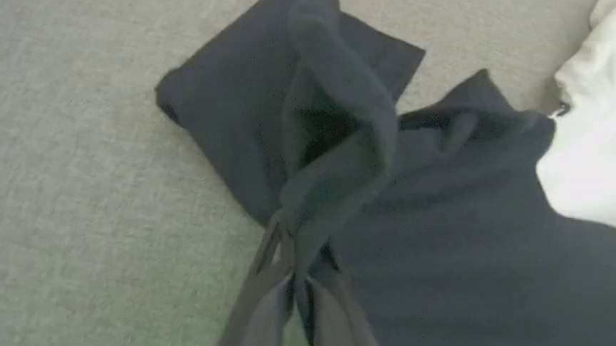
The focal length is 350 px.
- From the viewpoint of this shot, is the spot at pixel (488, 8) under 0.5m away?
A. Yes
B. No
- A
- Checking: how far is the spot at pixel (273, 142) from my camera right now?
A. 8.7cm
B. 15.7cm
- B
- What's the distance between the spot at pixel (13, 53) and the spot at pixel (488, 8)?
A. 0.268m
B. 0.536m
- A
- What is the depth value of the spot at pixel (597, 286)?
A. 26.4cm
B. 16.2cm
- B
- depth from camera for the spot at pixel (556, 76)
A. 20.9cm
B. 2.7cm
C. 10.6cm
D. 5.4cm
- A
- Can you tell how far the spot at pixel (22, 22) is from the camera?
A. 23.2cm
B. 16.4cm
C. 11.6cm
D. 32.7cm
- B
